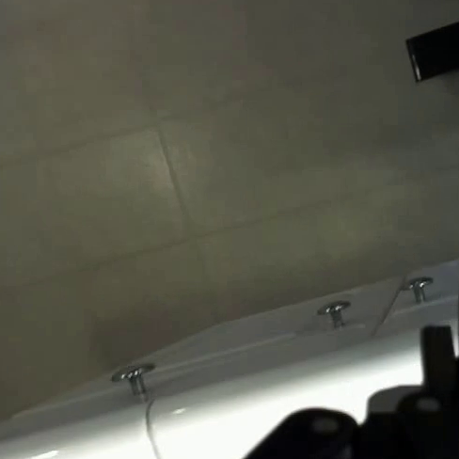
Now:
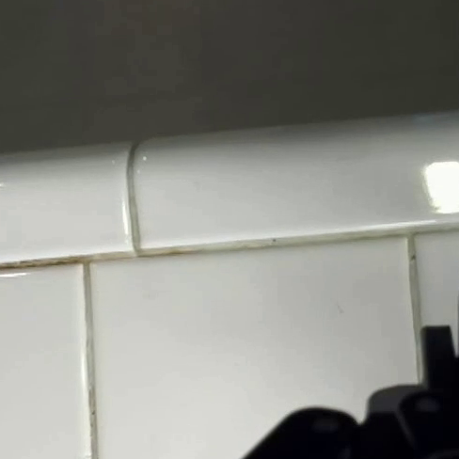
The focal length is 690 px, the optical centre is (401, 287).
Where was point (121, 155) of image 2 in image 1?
[140, 418]
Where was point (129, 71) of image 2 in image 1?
[78, 112]
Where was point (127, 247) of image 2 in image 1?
out of view
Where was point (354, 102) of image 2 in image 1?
[294, 103]
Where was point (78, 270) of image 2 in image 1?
out of view
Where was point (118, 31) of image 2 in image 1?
[59, 75]
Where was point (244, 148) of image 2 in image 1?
[220, 403]
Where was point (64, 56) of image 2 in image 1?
[14, 109]
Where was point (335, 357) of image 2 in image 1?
out of view
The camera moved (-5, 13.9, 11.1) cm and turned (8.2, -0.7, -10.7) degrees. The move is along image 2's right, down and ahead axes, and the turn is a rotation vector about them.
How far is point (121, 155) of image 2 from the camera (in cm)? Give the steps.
Match in image 1: (140, 418)
Lens distortion: small
With the camera's turn undone = (140, 418) rotated by (-8.2, 0.7, 10.7) degrees = (111, 470)
Parallax in y = 470 − 155 = 315 px
Pixels from centre = 470 − 287 = 183 px
Depth = (focal length × move down − pixels from centre × move ahead) / parallax = (690 × 13.9 − 183 × 11.1) / 315 = (9591 − 2031.3) / 315 = 7559.7 / 315 = 24.0 cm
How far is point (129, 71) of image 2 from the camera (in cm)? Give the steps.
Match in image 1: (78, 112)
Lens distortion: small
With the camera's turn undone = (78, 112) rotated by (-8.2, 0.7, 10.7) degrees = (126, 161)
Parallax in y = 161 − 71 = 90 px
Pixels from centre = 161 − 287 = -126 px
Depth = (focal length × move down − pixels from centre × move ahead) / parallax = (690 × 13.9 − (-126) × 11.1) / 90 = (9591 − (-1398.6)) / 90 = 10989.6 / 90 = 122.1 cm
